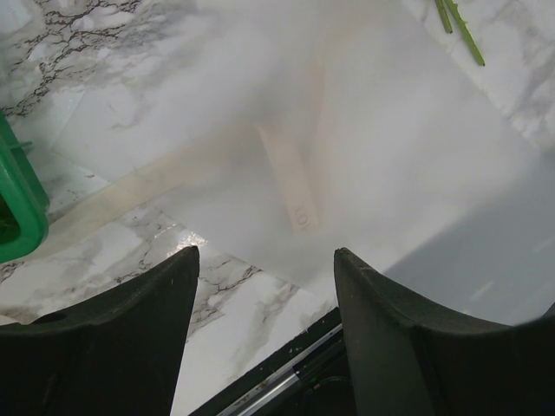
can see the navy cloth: False
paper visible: True
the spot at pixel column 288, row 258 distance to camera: 32.1 centimetres
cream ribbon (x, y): column 290, row 187
